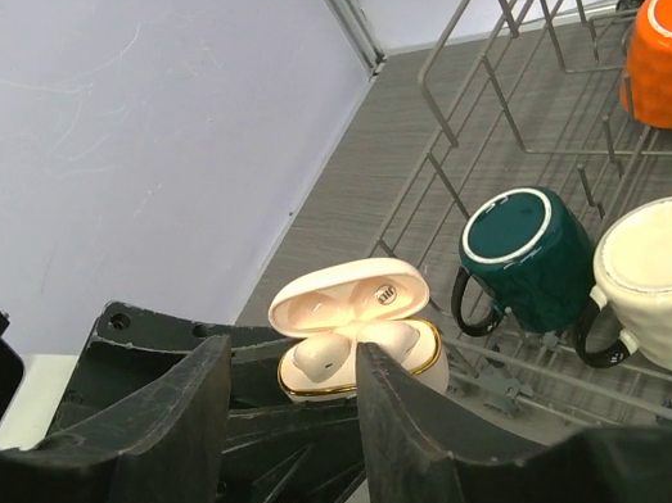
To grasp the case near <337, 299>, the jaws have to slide right.
